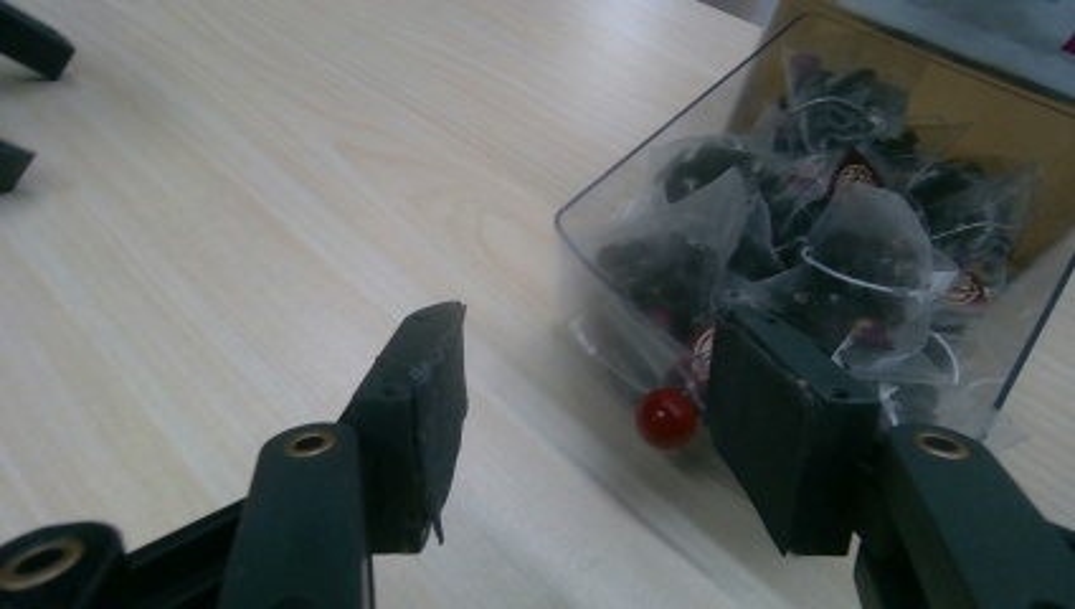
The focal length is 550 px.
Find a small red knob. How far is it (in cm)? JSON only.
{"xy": [665, 417], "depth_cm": 15.4}
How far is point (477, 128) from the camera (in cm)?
30.0
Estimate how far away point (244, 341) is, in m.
0.195
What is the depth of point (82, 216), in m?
0.225
